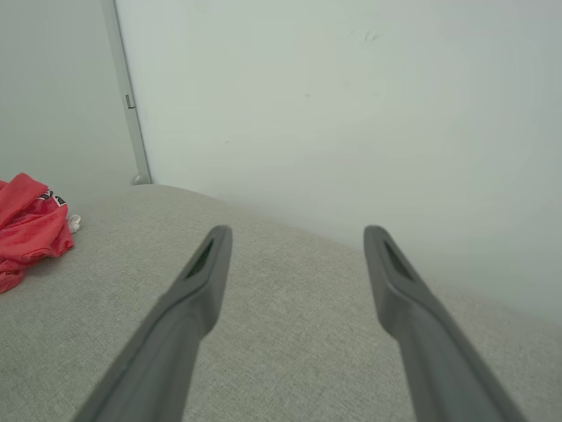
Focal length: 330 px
How far is the spot at pixel (326, 386) from where the picture was taken in inches? Just the number. 9.4
Point to a grey corner post. (121, 77)
